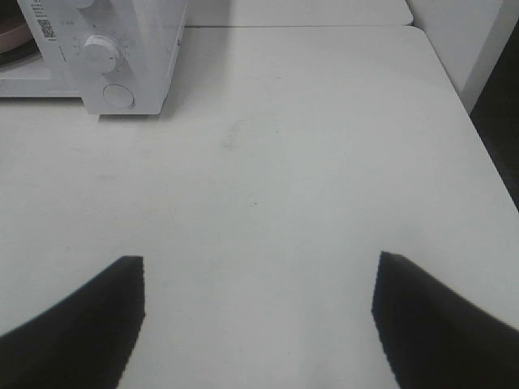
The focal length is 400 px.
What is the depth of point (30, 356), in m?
0.068
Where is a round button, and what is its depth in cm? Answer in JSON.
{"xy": [117, 96], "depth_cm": 49.4}
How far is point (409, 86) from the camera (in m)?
0.579
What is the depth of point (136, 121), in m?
0.531
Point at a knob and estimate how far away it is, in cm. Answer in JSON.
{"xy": [101, 54], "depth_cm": 43.3}
